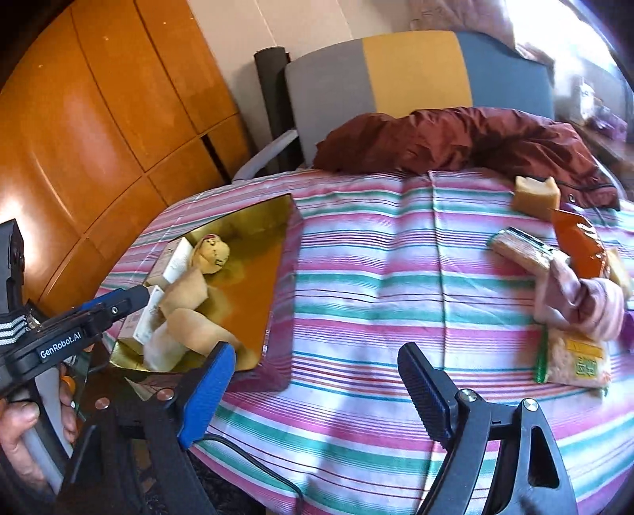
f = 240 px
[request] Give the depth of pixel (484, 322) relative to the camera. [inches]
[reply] 7.3 in.
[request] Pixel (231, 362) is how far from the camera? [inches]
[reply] 4.3 in.
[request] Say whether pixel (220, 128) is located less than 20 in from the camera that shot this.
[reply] No.
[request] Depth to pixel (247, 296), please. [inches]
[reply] 12.3 in.
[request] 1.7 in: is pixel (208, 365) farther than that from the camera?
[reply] Yes.
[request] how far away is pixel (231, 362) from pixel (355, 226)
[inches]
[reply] 10.4 in.
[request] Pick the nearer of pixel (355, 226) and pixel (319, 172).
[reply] Pixel (355, 226).
